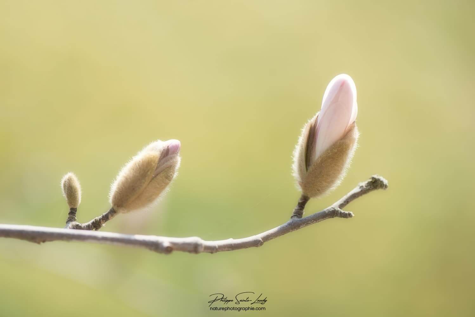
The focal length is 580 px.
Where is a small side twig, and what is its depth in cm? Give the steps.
Position in the image: (92, 222)
Opposite edges: (66, 228), (116, 214)
Apparent span = √((116 − 66)² + (228 − 214)²) = 52 px
Physical span ≈ 1.9 cm
Distance from the camera = focal length × physical span / apparent span = 580 × 1.9 / 52 = 21.2 cm
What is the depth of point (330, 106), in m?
0.218
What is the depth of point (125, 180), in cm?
20.7
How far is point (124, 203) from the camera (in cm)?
20.8
